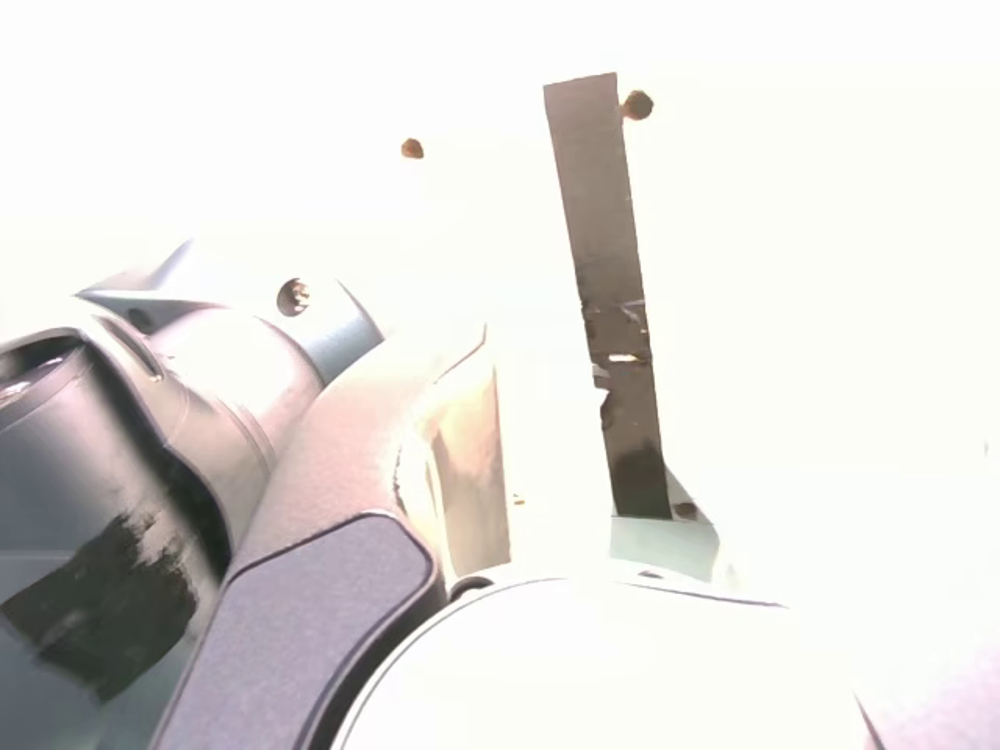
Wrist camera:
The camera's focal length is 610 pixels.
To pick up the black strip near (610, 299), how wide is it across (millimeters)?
19 mm
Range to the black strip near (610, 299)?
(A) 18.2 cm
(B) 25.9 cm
A
